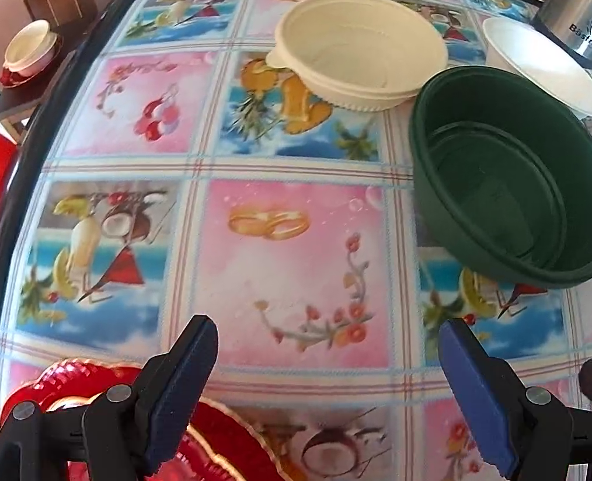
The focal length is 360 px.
- viewer distance to the point at 108,52: 31.1 centimeters
- farther one between the point at 499,222 and the point at 191,368: the point at 499,222
- distance the point at 330,331 to the point at 324,283: 3.0 centimeters
- range to the point at 465,8: 36.9 centimeters
- viewer distance to the point at 324,283: 22.3 centimeters
